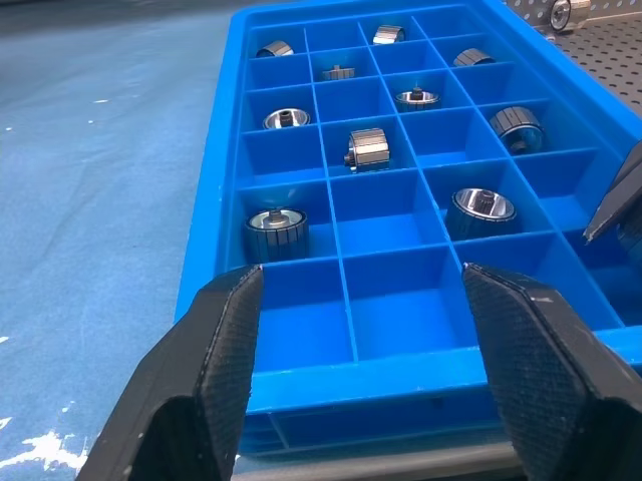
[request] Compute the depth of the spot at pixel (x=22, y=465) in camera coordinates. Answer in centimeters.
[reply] It's roughly 16.4cm from the lens.
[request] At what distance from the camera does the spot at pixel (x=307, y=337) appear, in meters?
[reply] That's 0.188m.
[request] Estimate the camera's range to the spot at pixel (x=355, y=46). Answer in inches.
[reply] It's 14.6in away.
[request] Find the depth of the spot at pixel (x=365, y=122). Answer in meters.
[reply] Looks like 0.260m.
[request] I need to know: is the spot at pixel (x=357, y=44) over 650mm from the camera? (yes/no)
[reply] No
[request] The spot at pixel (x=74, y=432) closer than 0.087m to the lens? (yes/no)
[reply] No
